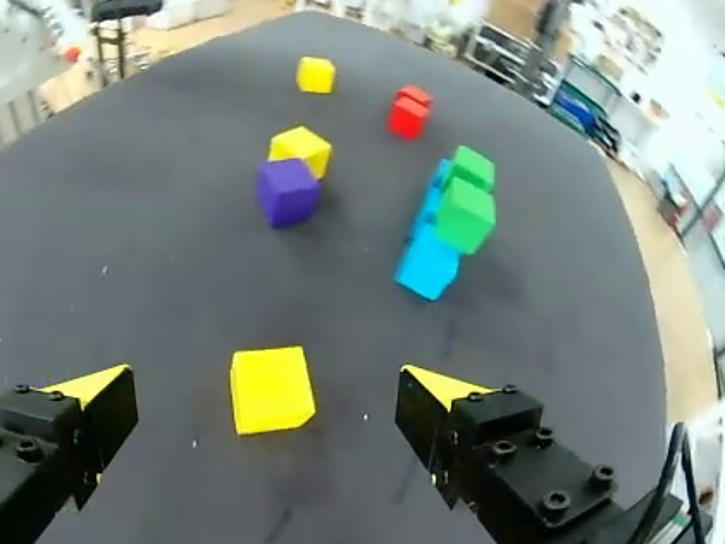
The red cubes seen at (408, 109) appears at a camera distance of 13.1 inches.
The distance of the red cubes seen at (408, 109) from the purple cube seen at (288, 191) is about 7.6 inches.
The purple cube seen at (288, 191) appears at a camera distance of 8.2 inches.
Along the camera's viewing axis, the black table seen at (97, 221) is 7.2 inches out.
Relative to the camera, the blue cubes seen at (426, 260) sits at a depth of 8.6 inches.
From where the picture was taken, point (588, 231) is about 14.8 inches away.
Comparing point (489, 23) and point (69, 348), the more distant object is point (489, 23).
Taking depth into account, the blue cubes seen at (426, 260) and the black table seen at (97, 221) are 8.2 inches apart.
